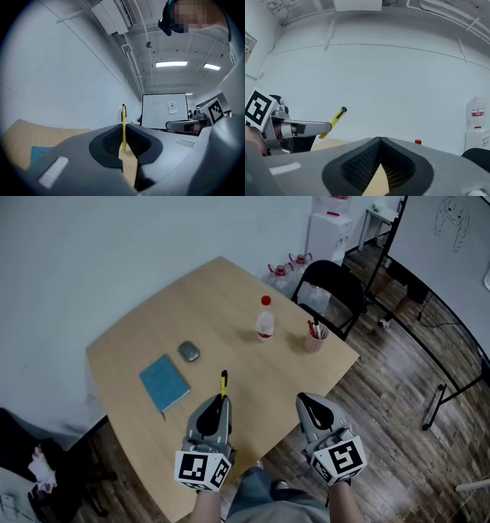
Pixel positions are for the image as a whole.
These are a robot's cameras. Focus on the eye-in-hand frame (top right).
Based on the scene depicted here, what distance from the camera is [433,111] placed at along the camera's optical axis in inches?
37.50

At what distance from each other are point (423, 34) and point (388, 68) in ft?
3.277

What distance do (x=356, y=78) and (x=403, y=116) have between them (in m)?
0.741

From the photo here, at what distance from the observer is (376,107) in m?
1.053

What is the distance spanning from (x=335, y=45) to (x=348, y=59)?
38.3 cm

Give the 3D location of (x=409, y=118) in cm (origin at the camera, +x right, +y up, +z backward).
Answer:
(49.6, -24.6, -98.1)

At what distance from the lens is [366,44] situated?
1233mm

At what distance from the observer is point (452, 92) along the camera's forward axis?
0.952 m

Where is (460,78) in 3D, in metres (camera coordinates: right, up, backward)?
(1.443, 0.306, -0.964)

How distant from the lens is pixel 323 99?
1150 millimetres

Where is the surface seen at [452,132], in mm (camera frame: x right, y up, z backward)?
(1119, -489, -859)

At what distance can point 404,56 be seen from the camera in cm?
113.0

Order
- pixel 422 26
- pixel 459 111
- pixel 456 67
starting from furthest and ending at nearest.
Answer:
pixel 422 26 → pixel 456 67 → pixel 459 111

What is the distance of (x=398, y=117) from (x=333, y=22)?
1.905 metres

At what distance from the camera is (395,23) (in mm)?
1272

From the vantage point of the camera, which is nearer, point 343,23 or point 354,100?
point 354,100

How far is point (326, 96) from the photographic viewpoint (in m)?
1.152

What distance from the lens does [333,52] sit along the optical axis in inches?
50.00

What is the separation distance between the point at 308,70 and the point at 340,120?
917mm

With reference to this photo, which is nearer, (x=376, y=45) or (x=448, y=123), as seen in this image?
(x=448, y=123)

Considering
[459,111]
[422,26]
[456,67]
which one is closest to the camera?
[459,111]

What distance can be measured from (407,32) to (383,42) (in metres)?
0.498
